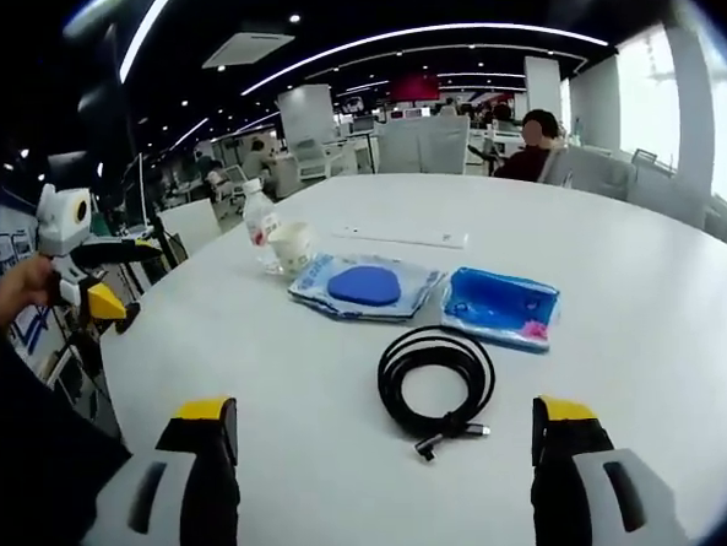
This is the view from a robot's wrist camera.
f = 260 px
3D distance between the point at (386,464) and the point at (277,326): 24.2 centimeters
deeper of the point at (287,79) and the point at (277,326): The point at (287,79)
point-to-point distance the point at (375,400)–the point at (530,306): 20.3 centimeters
the point at (386,464) depth value: 17.7 centimeters
the point at (375,400) depth estimate: 23.4 centimeters
distant one of the point at (530,306), the point at (592,212): The point at (592,212)
